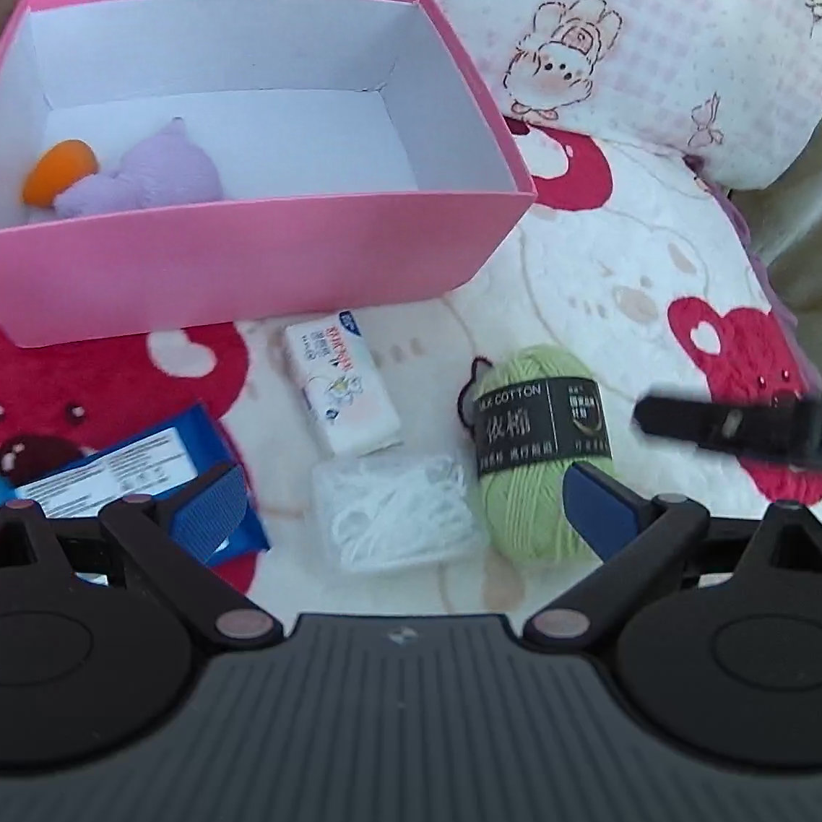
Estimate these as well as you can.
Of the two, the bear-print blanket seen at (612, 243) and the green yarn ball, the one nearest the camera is the green yarn ball.
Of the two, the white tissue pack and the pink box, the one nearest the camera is the pink box.
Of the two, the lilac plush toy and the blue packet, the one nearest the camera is the blue packet.
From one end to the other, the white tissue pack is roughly 8.1 centimeters.
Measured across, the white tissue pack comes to 4.3 centimeters.
